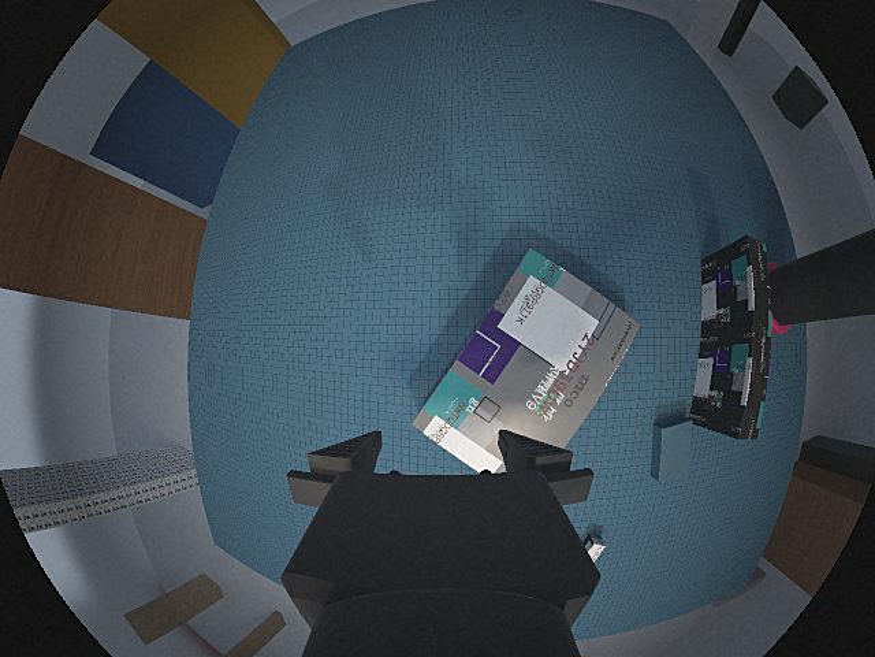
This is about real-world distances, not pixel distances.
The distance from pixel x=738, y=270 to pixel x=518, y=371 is 23.6cm.
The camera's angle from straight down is 13 deg.
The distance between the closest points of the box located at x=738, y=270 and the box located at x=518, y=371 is 9.8cm.
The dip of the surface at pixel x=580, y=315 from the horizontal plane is 0 deg.
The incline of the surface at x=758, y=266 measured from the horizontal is 1 deg.
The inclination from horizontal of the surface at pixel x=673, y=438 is 0 deg.
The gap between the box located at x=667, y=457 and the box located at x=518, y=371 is 8.3cm.
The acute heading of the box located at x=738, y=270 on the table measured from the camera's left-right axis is 80 deg.
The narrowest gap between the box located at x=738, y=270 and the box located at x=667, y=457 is 0.7cm.
